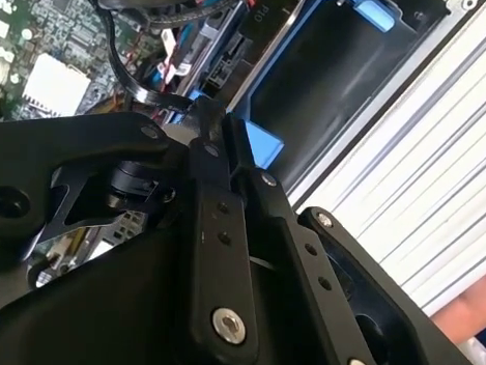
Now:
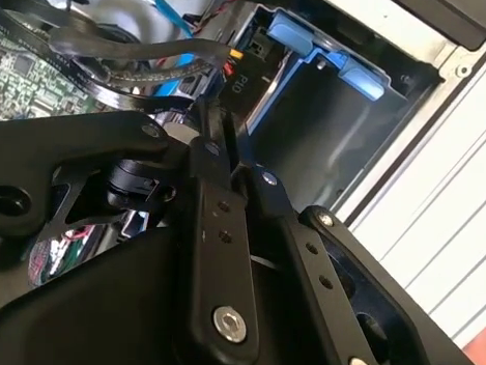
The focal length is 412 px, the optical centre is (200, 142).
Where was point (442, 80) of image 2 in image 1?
[448, 12]
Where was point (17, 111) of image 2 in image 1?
[55, 46]
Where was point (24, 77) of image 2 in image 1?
[62, 13]
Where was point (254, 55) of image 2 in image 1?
out of view
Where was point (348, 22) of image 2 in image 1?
out of view
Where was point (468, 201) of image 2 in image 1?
[481, 152]
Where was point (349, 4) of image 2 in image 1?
out of view
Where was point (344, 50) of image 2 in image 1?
out of view
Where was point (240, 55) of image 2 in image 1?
out of view
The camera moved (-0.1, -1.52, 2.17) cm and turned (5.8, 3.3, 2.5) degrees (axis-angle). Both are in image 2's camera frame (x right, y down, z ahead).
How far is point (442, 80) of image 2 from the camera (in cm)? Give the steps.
Match in image 1: (448, 12)
Lens distortion: small
Without the rotation = (448, 12) rotated by (-5.8, -3.3, -2.5) degrees = (406, 50)
Disparity in x = 406 - 442 = -36 px
Pixels from centre = 406 - 200 = 206 px
Depth = (focal length * move right - pixels from centre * move ahead) / disparity = (412 * (-0.1) - 206 * 2.17) / (-36) = (-41.2 - 447.02) / (-36) = -488.22 / (-36) = 13.6 cm
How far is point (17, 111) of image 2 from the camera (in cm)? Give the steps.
Match in image 1: (55, 46)
Lens distortion: small
Without the rotation = (55, 46) rotated by (-5.8, -3.3, -2.5) degrees = (27, 94)
Disparity in y = 94 - 111 = -17 px
Pixels from centre = 94 - 142 = -48 px
Depth = (focal length * move down - pixels from centre * move ahead) / disparity = (412 * (-1.52) - (-48) * 2.17) / (-17) = (-626.24 - (-104.16)) / (-17) = -522.08 / (-17) = 30.7 cm
